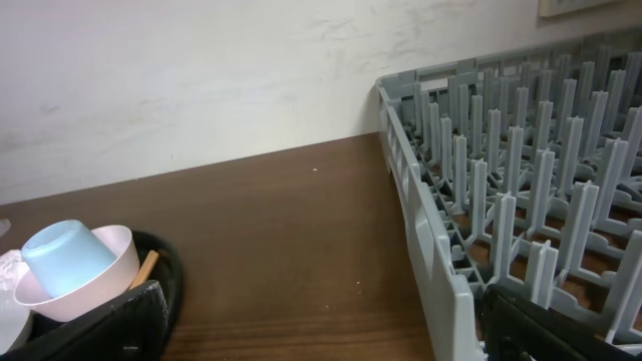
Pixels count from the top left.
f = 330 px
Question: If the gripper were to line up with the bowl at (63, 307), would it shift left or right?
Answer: left

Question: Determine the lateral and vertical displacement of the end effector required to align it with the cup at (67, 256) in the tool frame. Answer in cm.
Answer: 25.0 cm left, 13.2 cm down

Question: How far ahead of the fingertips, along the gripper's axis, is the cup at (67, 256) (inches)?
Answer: 7.3 in

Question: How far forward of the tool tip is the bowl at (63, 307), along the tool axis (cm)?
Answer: 16.0 cm

